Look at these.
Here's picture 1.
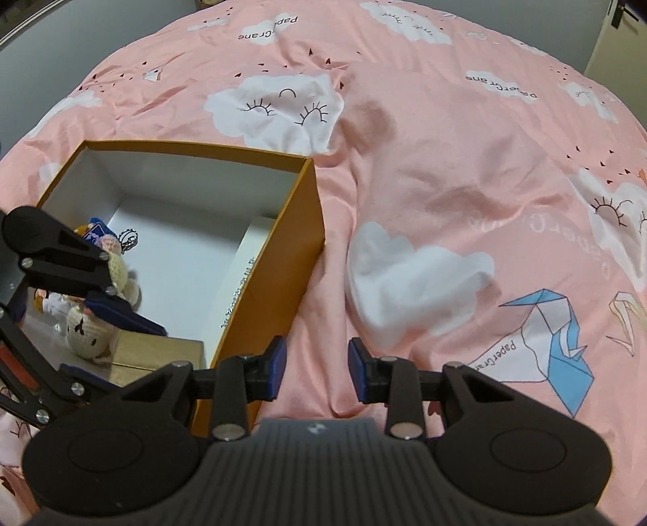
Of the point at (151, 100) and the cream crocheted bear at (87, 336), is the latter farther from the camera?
No.
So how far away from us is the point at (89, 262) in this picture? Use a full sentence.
From the lens, the point at (89, 262) is about 0.154 m away.
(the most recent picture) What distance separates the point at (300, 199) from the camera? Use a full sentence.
The point at (300, 199) appears at a camera distance of 0.197 m.
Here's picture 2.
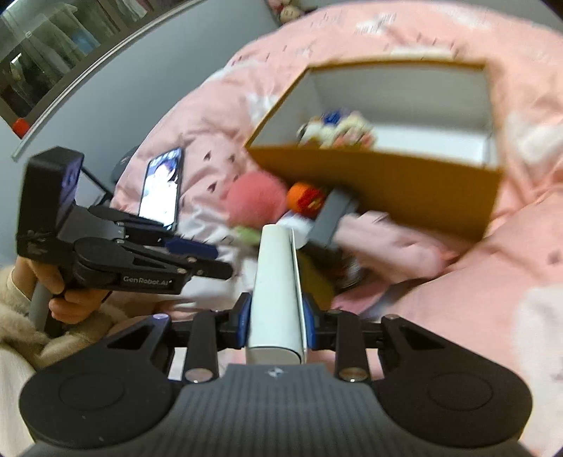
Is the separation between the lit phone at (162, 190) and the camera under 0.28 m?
No.
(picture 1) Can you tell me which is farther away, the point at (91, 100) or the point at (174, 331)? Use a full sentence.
Given the point at (91, 100) and the point at (174, 331), the farther one from the lens is the point at (91, 100).
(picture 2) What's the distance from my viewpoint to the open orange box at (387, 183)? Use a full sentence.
From the look of it, the open orange box at (387, 183) is 0.239 m from the camera.
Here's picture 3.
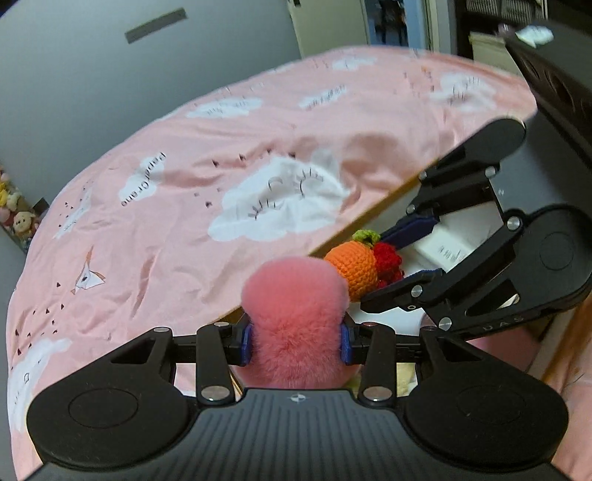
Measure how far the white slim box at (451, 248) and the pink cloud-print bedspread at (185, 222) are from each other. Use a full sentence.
From the white slim box at (451, 248) to the pink cloud-print bedspread at (185, 222) it is 0.382 m.
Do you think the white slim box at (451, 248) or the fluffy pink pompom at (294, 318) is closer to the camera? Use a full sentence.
Weighing the white slim box at (451, 248) against the fluffy pink pompom at (294, 318) for camera distance, the nearer is the fluffy pink pompom.
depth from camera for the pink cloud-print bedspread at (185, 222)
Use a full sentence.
The camera is separated from the pink cloud-print bedspread at (185, 222) by 0.412 m.
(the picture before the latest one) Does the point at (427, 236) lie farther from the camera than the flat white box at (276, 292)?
Yes.
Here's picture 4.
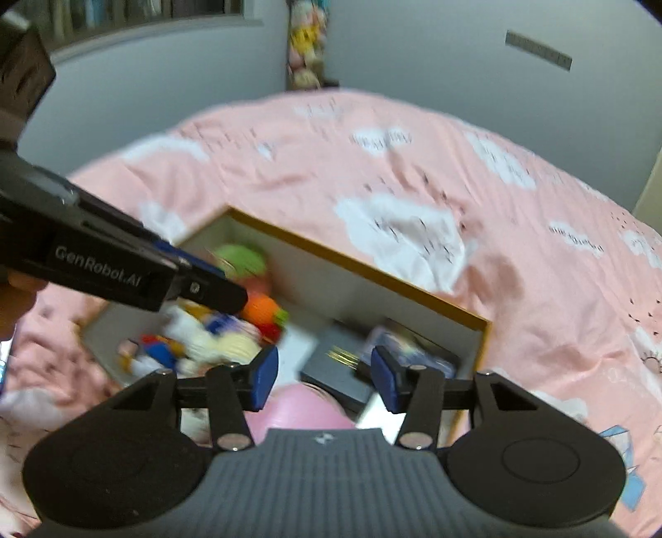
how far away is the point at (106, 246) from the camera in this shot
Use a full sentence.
Along the camera's viewing axis, the point at (106, 246) is 0.090 m out.
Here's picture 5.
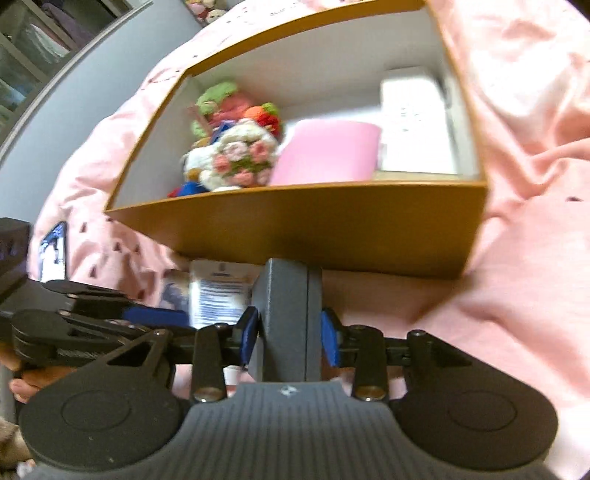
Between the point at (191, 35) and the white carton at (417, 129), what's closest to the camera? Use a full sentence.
Looking at the point at (191, 35) and the white carton at (417, 129), what sits nearer the lens is the white carton at (417, 129).
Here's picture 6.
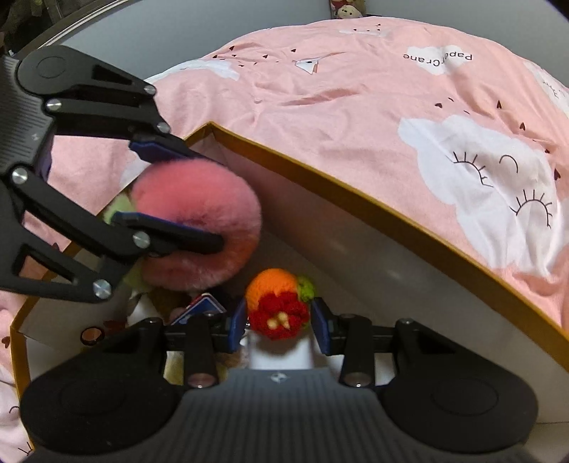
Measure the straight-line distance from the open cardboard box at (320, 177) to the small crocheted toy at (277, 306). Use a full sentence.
The real-world distance between the open cardboard box at (320, 177) and the small crocheted toy at (277, 306) is approximately 0.071 m.
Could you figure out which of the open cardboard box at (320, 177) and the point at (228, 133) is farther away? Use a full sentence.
Of the open cardboard box at (320, 177) and the point at (228, 133), the one sitting further away is the point at (228, 133).
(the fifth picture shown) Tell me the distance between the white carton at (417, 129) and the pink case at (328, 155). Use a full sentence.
The real-world distance between the white carton at (417, 129) and the pink case at (328, 155) is approximately 0.081 m.
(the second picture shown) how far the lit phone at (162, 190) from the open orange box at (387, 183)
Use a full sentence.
distance from the lit phone at (162, 190) to the open orange box at (387, 183) is roughly 0.302 m
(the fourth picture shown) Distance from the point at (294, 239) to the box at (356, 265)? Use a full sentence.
The real-world distance between the box at (356, 265) and the point at (294, 239) is approximately 0.071 m.
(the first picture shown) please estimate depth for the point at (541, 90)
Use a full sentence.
The estimated depth of the point at (541, 90) from the camera is 0.453 m.
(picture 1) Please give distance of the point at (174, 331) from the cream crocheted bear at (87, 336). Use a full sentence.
The point at (174, 331) and the cream crocheted bear at (87, 336) are 0.092 m apart.
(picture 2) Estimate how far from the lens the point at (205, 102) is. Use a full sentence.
The estimated depth of the point at (205, 102) from the camera is 0.430 m.
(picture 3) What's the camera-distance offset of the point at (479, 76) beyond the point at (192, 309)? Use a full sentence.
The offset in depth of the point at (479, 76) relative to the point at (192, 309) is 0.194 m.
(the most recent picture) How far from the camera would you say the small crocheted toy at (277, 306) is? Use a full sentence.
The camera is separated from the small crocheted toy at (277, 306) by 0.141 m.
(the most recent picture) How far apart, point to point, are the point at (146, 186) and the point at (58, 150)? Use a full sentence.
Measured point to point, the point at (146, 186) and the point at (58, 150) are 0.206 m apart.
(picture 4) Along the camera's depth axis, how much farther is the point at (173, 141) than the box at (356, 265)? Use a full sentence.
Along the depth axis, the point at (173, 141) lies beyond the box at (356, 265) by 0.280 m.
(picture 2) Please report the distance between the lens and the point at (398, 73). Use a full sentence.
The distance between the lens and the point at (398, 73) is 0.304 m.
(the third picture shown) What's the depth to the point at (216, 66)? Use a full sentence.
The z-distance from the camera to the point at (216, 66) is 1.563 m.
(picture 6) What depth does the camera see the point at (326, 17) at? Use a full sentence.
The point at (326, 17) appears at a camera distance of 1.459 m.
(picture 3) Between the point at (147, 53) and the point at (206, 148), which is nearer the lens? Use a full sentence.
In the depth comparison of the point at (206, 148) and the point at (147, 53), the closer one is the point at (206, 148).
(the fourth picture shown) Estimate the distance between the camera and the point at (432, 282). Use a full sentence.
Along the camera's viewing axis, the point at (432, 282) is 0.422 m out.
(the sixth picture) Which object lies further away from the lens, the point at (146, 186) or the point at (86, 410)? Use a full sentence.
Out of the point at (146, 186) and the point at (86, 410), the one further from the camera is the point at (146, 186).
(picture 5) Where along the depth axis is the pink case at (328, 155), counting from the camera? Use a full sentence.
The pink case at (328, 155) appears at a camera distance of 0.191 m.
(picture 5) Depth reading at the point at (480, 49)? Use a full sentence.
The estimated depth of the point at (480, 49) from the camera is 0.174 m.
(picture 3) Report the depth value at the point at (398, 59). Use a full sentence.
In camera coordinates, the point at (398, 59) has a depth of 0.814 m.
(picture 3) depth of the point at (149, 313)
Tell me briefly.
The point at (149, 313) is at a depth of 0.327 m.
